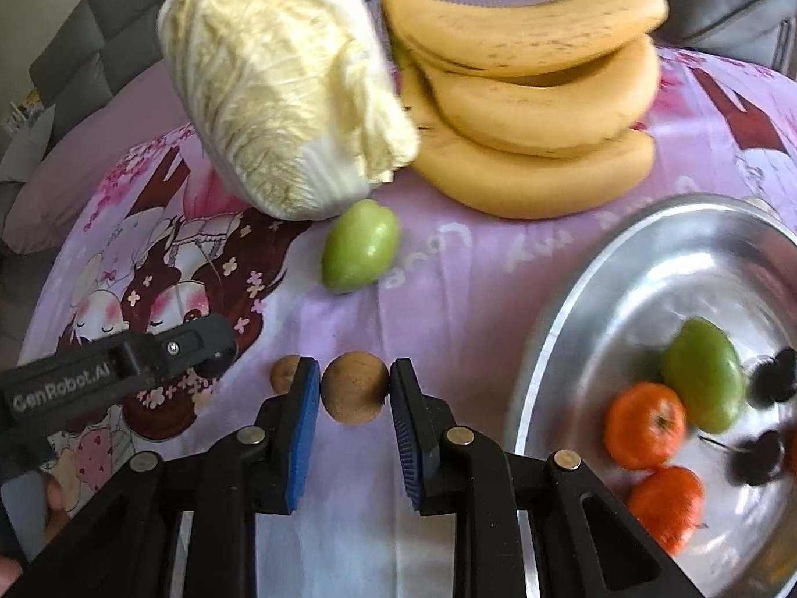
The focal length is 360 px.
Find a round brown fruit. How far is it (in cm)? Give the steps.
Location: (354, 389)
Endpoints: (354, 351), (354, 425)
Apparent size = 425 - 351 = 74 px
Actual size ~ 2.6 cm
Depth = focal length * actual size / apparent size = 360 * 2.6 / 74 = 12.6 cm
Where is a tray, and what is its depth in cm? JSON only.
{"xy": [634, 271], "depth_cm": 12.8}
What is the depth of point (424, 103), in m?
0.17
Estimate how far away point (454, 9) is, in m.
0.13
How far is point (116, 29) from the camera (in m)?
0.89
